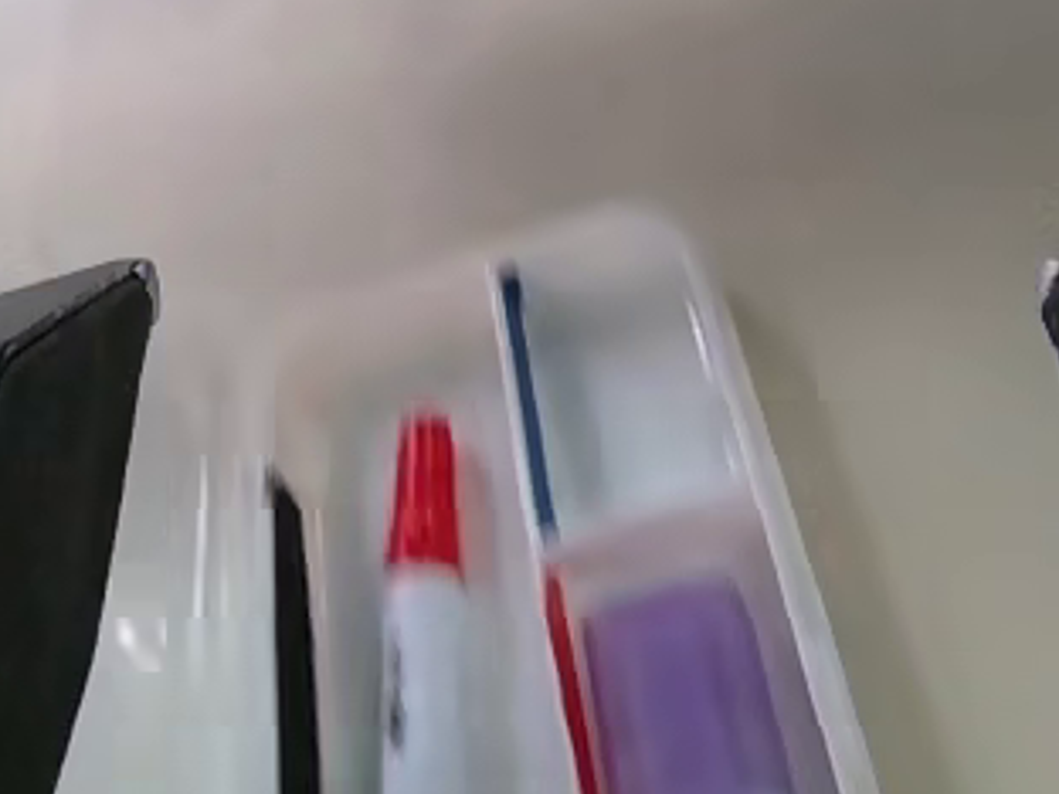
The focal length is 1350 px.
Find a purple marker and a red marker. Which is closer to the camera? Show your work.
Purple marker: at (694, 758), depth ≈ 19.3 cm
Red marker: at (419, 619), depth ≈ 22.0 cm
Depths: 19.3 < 22.0
Closer: purple marker
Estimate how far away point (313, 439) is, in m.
0.25
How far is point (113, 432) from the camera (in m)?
0.10
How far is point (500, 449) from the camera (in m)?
0.24
